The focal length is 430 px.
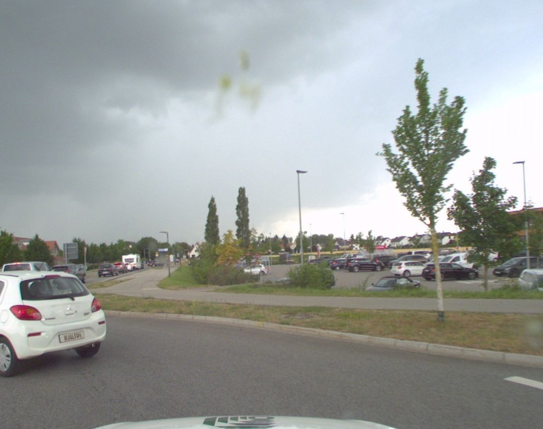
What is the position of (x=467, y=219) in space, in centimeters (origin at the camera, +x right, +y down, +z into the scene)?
(733, 26, 1728)

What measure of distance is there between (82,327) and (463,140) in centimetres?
764

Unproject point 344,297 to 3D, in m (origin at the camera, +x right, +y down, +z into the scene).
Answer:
(2.42, 2.83, 14.96)

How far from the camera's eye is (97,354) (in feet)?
21.9

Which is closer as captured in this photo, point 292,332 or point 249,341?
point 249,341

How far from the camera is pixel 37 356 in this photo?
544 centimetres

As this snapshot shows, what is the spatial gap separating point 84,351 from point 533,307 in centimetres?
1016

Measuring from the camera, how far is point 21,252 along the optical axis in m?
53.1

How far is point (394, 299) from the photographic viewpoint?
13.6 metres

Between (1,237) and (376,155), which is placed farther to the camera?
(1,237)

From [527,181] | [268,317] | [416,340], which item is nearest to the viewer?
[416,340]

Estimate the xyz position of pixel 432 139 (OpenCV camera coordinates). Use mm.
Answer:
(3322, -1526, 9645)

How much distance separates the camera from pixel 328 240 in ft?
240

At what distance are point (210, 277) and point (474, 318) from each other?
67.5 feet

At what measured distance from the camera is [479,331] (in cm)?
806

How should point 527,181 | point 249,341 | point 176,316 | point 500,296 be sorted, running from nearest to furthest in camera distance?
point 249,341, point 176,316, point 500,296, point 527,181

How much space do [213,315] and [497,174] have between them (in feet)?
42.4

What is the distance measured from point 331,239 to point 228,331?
2538 inches

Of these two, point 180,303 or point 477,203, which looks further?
point 477,203

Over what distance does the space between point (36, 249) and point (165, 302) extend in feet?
189

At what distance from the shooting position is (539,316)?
9576 mm

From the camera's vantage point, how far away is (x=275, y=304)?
43.3 feet

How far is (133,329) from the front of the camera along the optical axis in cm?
997
